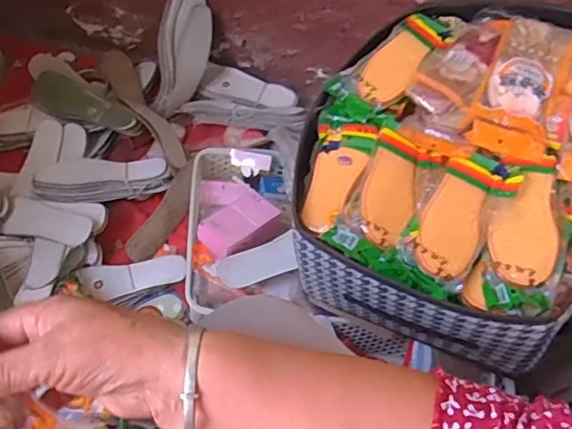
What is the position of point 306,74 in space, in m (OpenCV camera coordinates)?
(0.038, -0.278, 1.099)

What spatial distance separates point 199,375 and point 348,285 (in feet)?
1.241

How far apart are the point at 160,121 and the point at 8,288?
392mm

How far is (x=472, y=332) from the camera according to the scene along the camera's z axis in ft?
1.946

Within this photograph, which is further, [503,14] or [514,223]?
[503,14]

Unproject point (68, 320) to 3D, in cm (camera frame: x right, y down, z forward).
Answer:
(-11.9, 5.8, 28.7)

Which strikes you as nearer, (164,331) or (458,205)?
(164,331)

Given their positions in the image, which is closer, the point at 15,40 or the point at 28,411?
the point at 28,411

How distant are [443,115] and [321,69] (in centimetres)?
44.4

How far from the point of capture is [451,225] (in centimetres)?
60.3

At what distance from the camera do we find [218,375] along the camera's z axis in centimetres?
27.6

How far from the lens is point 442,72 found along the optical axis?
0.711 m

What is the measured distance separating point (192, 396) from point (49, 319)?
9.5 centimetres

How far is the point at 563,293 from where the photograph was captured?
0.591m

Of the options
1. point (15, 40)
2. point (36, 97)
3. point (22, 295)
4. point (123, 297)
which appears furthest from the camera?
point (15, 40)

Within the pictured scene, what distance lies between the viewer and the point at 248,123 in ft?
3.334

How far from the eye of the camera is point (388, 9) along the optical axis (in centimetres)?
94.9

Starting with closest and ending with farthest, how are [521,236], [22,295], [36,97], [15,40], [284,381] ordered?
[284,381] → [521,236] → [22,295] → [36,97] → [15,40]

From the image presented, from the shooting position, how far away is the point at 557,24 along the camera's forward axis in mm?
742

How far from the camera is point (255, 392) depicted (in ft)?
0.903

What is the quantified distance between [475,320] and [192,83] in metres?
0.693

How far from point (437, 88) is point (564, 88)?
0.150 meters

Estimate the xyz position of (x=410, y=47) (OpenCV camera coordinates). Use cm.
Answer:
(16.2, -22.2, 74.9)
